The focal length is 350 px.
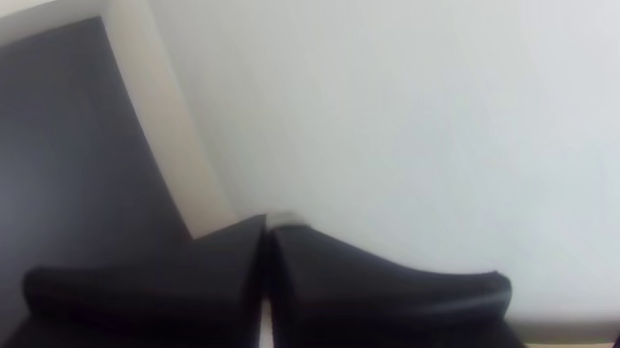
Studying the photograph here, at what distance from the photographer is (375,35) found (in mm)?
623

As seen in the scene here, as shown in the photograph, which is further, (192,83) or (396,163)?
(192,83)

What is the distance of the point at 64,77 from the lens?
1.317m

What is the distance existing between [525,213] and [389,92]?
1.189 ft

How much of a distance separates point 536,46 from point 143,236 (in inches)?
69.45

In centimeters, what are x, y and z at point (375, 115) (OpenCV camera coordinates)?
(13.7, -11.9, 70.7)

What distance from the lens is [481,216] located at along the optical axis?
641mm

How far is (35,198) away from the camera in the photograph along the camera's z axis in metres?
1.230

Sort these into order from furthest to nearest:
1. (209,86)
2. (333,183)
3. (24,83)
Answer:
(24,83) → (209,86) → (333,183)

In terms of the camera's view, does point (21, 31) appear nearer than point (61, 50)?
Yes

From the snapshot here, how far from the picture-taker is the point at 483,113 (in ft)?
1.820

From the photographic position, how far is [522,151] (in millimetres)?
534

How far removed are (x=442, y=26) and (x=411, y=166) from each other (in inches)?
11.47

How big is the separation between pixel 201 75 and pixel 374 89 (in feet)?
2.008

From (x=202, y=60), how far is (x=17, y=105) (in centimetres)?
100.6

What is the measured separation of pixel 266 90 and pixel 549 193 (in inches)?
27.72

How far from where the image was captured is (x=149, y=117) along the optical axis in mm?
1476

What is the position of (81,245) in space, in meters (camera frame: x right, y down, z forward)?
(-1.066, 0.375, 1.387)

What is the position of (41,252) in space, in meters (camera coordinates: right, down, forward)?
(-1.215, 0.411, 1.237)

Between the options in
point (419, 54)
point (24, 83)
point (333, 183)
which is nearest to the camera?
point (419, 54)

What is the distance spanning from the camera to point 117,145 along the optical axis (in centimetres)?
153.3

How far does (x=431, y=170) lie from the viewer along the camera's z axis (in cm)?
67.7

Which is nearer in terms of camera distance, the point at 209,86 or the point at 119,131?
the point at 209,86
